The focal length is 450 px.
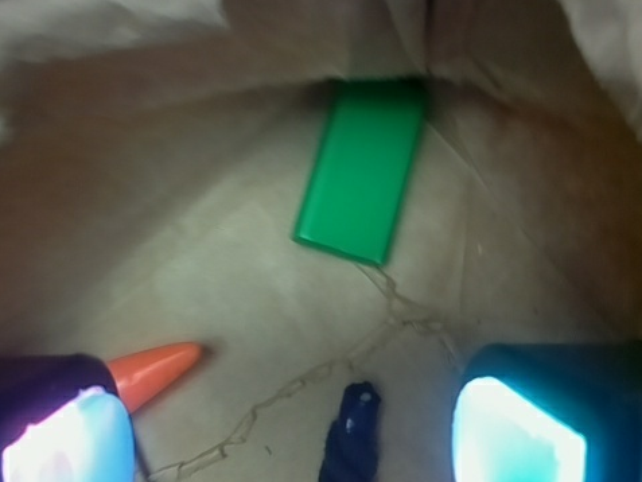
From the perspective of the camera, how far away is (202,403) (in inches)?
5.84

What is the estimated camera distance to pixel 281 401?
0.491 feet

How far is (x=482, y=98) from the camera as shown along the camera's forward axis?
0.488 feet

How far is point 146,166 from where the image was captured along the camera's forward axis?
145mm

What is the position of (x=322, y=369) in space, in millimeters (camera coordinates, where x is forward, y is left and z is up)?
(152, -1, -44)

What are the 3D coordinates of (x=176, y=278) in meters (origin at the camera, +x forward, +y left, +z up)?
(0.154, 0.051, -0.013)

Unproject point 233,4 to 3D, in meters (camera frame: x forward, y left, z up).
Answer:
(0.079, 0.016, 0.044)

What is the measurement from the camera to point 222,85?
4.54 inches

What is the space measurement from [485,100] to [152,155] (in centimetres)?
11.2

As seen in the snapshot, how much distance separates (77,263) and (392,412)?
4.70 inches

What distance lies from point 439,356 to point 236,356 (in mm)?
69

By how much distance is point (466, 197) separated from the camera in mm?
161

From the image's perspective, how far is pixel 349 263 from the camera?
15.7 cm

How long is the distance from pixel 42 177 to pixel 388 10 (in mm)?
106

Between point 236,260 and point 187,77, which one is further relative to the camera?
point 236,260

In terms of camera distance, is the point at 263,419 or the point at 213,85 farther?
the point at 263,419

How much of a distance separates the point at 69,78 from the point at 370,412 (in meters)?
0.125

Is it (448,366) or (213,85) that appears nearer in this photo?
(213,85)

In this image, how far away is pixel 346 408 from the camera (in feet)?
0.464

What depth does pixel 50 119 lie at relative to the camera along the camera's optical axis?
0.100m

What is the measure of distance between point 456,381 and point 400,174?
7.2 centimetres
